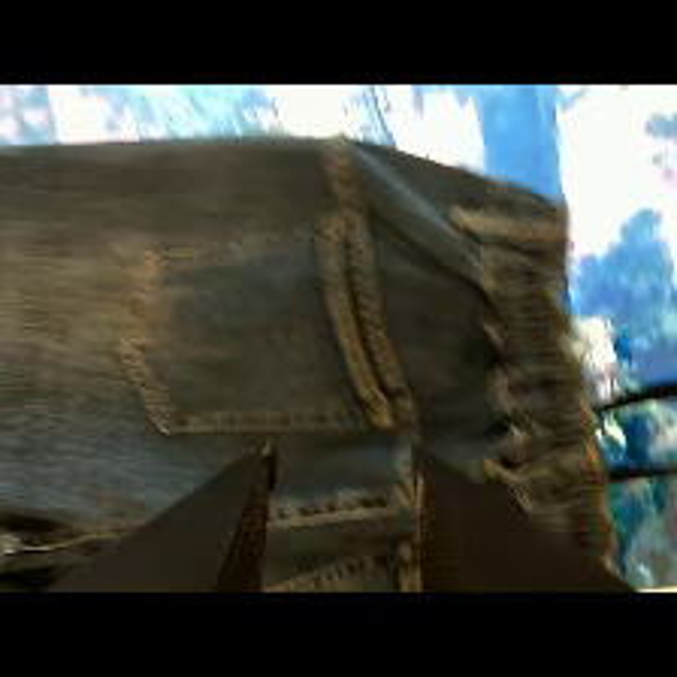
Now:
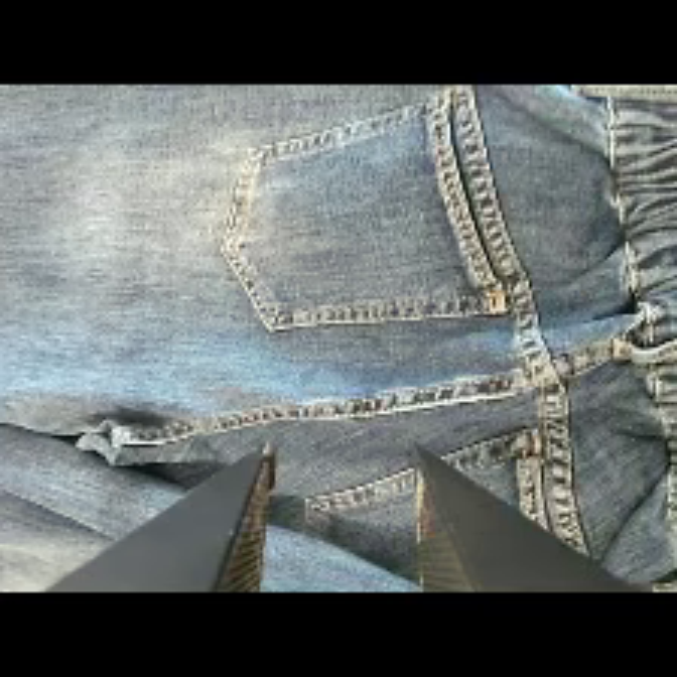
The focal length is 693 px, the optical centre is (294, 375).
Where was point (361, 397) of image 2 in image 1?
hidden
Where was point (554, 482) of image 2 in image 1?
hidden
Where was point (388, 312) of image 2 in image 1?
[280, 420]
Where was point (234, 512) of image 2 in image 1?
on the gripper
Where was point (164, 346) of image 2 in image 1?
[55, 446]
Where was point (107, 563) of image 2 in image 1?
on the gripper
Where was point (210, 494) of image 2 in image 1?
on the gripper
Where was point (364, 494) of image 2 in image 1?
hidden
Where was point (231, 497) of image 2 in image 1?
on the gripper
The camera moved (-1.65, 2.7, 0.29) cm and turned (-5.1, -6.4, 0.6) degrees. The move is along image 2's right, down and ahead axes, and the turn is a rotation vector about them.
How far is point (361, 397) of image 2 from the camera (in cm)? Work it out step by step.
Match in image 1: hidden, so can't triangulate
Depth by eye: about 40.0 cm
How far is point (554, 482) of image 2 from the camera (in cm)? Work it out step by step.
Match in image 1: hidden, so can't triangulate
Depth by eye: about 34.9 cm
